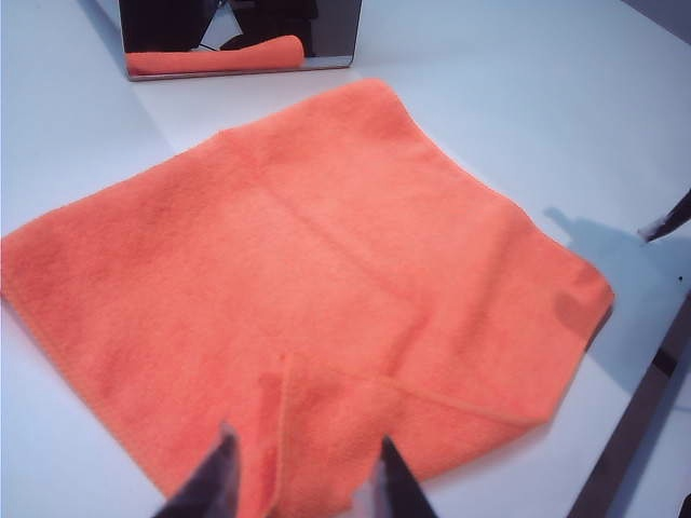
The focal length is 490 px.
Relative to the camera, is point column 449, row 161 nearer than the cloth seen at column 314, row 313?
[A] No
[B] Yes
A
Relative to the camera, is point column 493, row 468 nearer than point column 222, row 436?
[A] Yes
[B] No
B
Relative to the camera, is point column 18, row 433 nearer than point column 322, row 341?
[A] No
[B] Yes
B
